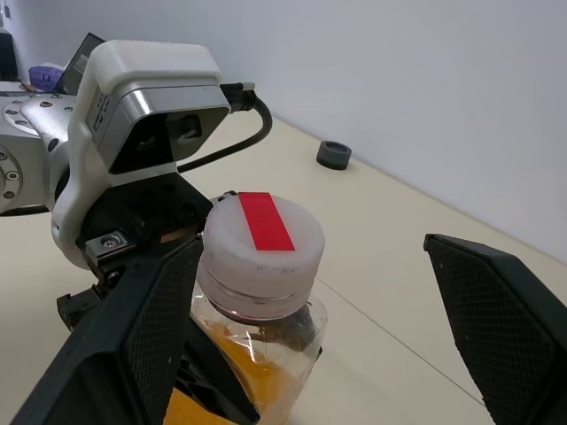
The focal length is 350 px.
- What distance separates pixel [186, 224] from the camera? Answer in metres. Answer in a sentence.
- It's 0.143 m away.
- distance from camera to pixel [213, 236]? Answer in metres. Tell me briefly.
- Roughly 0.126 m from the viewpoint.
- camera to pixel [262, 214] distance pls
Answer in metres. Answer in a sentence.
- I'd estimate 0.136 m.
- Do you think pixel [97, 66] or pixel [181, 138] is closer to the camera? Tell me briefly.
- Pixel [97, 66], by the look of it.
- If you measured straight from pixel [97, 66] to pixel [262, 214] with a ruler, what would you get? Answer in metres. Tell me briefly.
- 0.075 m
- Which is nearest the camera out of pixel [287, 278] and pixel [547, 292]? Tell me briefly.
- Pixel [547, 292], by the look of it.
